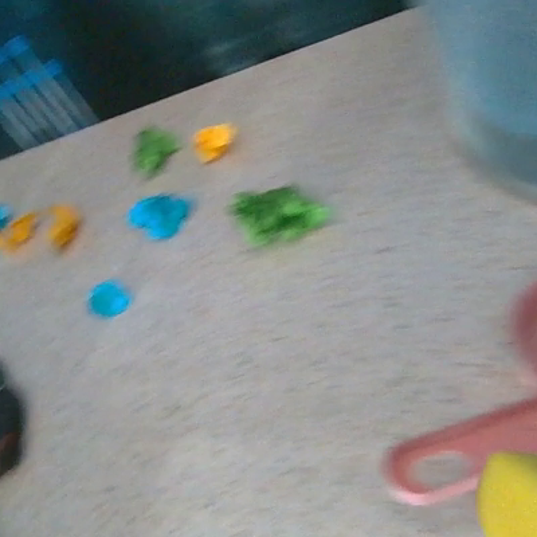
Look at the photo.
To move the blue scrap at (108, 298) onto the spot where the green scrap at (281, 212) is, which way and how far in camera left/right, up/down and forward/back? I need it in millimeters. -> Right 138 mm; up 64 mm; back 67 mm.
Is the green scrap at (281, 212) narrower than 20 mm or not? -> No.
